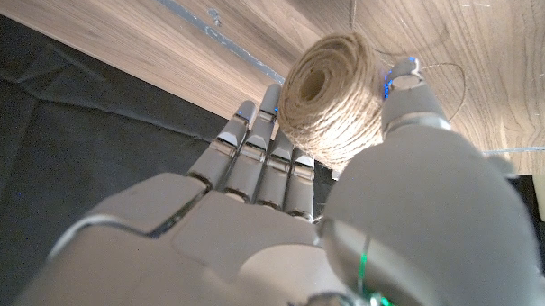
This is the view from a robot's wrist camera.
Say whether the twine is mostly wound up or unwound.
The twine is mostly wound up, with a loose strand trailing off.
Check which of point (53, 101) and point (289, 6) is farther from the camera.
Point (53, 101).
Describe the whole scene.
A grey robotic hand reaches toward a roll of natural-coloured twine, with its fingers on one side and its thumb on the other. Behind the twine is a light wood-grain surface with a loose strand lying on it. Dark, creased material fills the left side of the view.
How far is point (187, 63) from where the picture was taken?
37.6 cm.
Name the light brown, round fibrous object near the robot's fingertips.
A roll of twine
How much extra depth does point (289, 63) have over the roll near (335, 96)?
22.2 cm.
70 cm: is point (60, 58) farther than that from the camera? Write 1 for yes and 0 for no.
0
